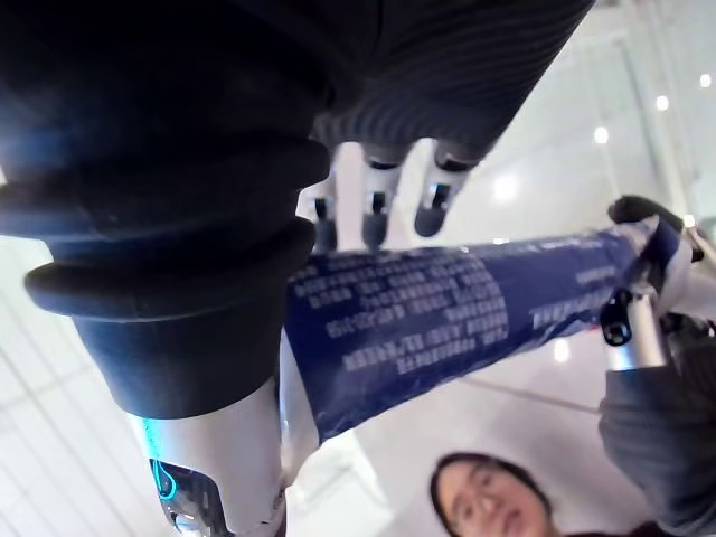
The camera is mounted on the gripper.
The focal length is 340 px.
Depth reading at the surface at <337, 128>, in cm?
About 9.6 centimetres
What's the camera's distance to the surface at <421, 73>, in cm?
About 7.5 centimetres
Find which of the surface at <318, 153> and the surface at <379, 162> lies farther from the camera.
The surface at <379, 162>
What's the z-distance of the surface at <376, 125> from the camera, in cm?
About 9.5 centimetres
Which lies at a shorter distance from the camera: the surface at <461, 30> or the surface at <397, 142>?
The surface at <461, 30>
